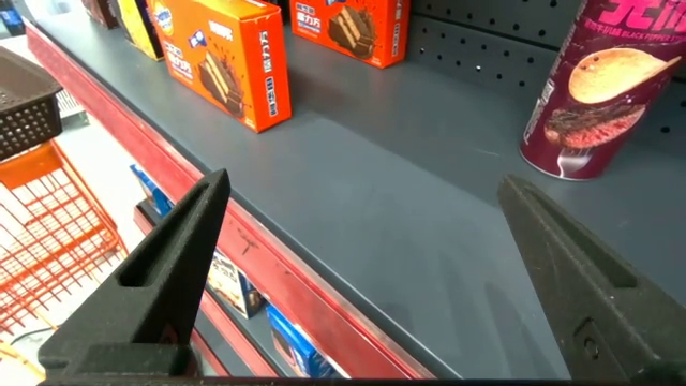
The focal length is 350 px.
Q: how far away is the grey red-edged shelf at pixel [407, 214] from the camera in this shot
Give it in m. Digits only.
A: 0.249
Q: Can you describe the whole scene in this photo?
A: A gripper with two black fingers reaches over a grey shelf with a red front edge. Orange snack boxes stand toward the back and left, and a purple can stands at the right. Beyond the shelf are an orange wire cart and a dark basket, with blue packages on a lower level.
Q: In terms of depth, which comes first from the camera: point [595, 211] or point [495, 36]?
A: point [595, 211]
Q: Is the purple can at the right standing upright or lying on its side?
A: The purple can is standing upright.
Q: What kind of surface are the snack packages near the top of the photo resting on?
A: They are resting on a smooth, dark grey shelf.
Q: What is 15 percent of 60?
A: Nine
